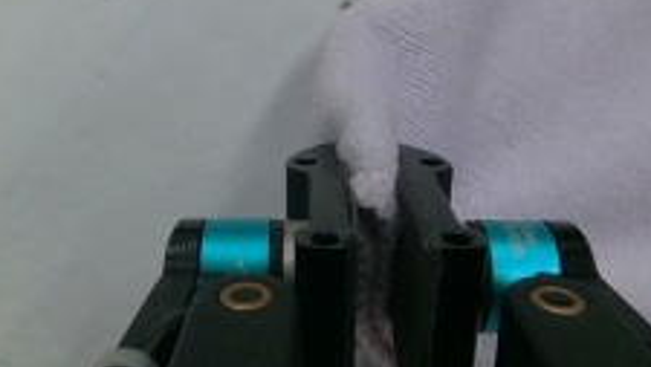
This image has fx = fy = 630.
Which is closest to the camera between pixel <342, 189> and pixel <76, 67>?
A. pixel <342, 189>
B. pixel <76, 67>

A.

quick q: the cloth at <611, 39> under 300 mm from the cam?
A. No
B. Yes

B.

Depth reading at pixel <507, 122>?
A. 134 mm
B. 498 mm
C. 958 mm
D. 259 mm

A.

Give me the range from the camera to pixel <484, 140>.
A. 224 mm
B. 46 mm
C. 77 mm
D. 132 mm

D.

Judging from the image, how far is pixel <342, 189> from pixel <484, 140>?
A. 26 mm
B. 13 mm
C. 49 mm

C.

What's the spatial distance between pixel <76, 67> and the cloth at <611, 39>?
A. 559 mm
B. 203 mm
C. 122 mm
D. 337 mm

C.

